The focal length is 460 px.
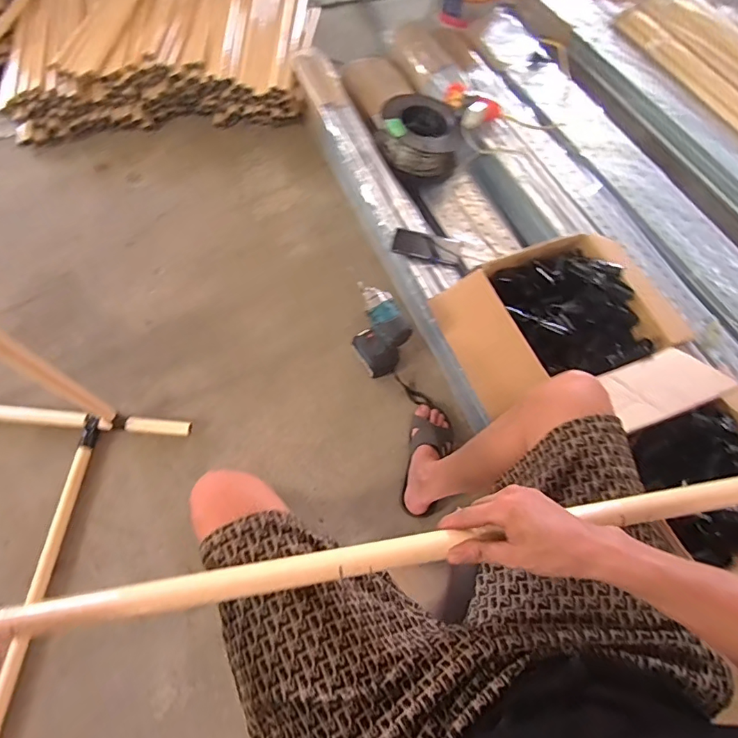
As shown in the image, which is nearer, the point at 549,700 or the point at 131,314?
the point at 549,700

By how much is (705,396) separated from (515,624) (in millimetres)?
617

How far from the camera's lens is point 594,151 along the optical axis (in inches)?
53.40

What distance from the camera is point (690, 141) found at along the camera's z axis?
4.708ft

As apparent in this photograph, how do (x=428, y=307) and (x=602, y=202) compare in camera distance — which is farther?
(x=602, y=202)

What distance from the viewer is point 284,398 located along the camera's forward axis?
3.598ft

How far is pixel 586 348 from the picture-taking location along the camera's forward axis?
95.6 centimetres

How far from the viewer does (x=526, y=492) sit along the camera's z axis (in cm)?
46.5

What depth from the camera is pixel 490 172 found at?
1.242 metres

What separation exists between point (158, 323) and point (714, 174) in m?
1.640

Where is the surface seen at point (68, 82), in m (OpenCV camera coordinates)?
(-0.890, -0.848, 1.291)

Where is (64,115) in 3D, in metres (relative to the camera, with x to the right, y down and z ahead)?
(-0.928, -0.773, 1.330)

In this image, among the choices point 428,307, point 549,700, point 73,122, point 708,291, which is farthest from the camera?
point 73,122

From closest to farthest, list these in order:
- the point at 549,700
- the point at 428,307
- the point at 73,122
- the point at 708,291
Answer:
the point at 549,700 → the point at 428,307 → the point at 708,291 → the point at 73,122

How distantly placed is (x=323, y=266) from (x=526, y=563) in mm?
956

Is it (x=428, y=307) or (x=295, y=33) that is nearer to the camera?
(x=428, y=307)

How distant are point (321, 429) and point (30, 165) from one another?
1.172 m

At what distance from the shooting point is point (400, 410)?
1.094m

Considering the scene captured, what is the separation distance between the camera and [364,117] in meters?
1.422

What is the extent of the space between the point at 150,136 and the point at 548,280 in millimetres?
1252

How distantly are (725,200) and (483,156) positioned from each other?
0.758m

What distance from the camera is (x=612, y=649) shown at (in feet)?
1.557

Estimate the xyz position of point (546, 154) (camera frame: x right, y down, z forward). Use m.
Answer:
(0.511, -0.625, 1.336)
